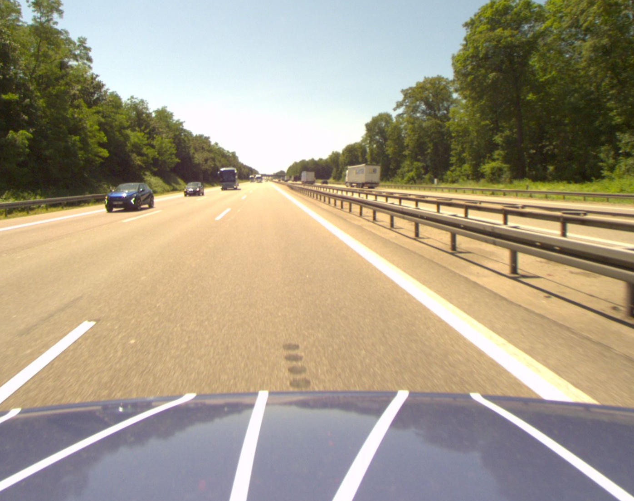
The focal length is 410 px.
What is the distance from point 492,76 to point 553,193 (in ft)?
119

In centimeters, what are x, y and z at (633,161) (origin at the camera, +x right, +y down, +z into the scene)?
(2946, -885, 4272)

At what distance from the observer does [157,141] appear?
207 feet

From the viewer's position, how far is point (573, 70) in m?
55.4

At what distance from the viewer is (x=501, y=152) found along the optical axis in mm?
71246

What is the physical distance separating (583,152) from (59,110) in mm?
61569

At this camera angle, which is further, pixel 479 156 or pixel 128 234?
pixel 479 156

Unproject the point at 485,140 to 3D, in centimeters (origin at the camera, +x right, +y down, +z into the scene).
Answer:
(3044, -2074, 7926)

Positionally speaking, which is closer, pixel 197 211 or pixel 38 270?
pixel 38 270

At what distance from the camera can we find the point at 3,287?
21.0 feet

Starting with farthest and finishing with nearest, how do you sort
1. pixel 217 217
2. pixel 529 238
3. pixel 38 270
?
pixel 217 217 > pixel 529 238 > pixel 38 270

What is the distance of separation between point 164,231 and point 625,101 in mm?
48174

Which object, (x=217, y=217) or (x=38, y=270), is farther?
(x=217, y=217)

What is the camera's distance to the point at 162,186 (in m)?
57.5

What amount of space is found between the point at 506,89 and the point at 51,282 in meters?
70.2

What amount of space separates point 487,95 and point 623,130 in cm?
1988

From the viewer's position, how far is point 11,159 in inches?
983

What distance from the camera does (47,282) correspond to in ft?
22.0

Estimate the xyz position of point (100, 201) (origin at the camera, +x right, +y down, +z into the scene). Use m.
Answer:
(-17.46, -3.84, 30.69)

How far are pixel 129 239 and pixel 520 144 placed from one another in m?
59.0

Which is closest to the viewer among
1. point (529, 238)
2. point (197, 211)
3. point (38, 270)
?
point (38, 270)

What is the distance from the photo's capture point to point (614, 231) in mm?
7602

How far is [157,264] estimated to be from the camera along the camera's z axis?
8039mm
